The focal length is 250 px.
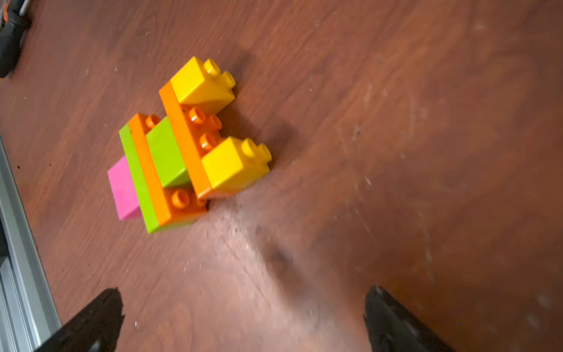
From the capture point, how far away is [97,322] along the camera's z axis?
0.246 feet

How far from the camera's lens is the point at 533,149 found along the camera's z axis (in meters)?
0.100

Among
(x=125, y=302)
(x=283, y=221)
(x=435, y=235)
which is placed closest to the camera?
(x=435, y=235)

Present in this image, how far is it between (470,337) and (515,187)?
2.10 inches

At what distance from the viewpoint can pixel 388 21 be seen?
0.383ft

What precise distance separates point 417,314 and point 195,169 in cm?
11.2

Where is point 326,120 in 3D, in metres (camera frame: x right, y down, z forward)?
(0.021, -0.025, 0.124)

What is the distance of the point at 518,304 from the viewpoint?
101 mm

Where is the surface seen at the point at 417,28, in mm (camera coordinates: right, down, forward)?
(57, -59, 113)

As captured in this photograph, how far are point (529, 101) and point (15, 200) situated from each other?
0.437m

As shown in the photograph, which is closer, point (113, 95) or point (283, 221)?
point (283, 221)

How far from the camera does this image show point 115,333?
0.285 ft

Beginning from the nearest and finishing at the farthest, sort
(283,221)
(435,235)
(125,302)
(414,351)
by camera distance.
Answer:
(414,351), (435,235), (283,221), (125,302)

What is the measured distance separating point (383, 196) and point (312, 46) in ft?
0.251

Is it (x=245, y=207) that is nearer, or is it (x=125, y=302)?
(x=245, y=207)

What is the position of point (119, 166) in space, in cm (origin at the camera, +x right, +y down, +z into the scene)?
(-10.7, -0.6, 14.9)

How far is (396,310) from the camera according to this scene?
0.084m

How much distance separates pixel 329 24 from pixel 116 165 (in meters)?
0.150

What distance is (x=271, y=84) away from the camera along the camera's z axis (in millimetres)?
134

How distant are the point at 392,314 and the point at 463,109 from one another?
0.252 ft

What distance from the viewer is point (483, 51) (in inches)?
4.15

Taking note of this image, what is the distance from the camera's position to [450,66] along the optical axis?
10.9cm

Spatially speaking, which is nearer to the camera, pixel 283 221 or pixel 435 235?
pixel 435 235
